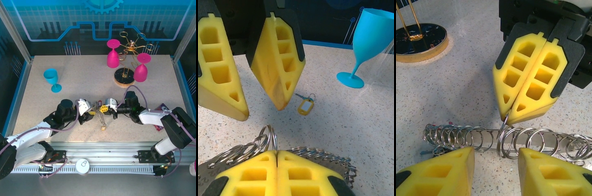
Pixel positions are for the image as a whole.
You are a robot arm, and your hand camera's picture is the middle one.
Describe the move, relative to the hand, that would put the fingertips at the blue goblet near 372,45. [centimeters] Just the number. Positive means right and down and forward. +20.4, -2.7, +28.5
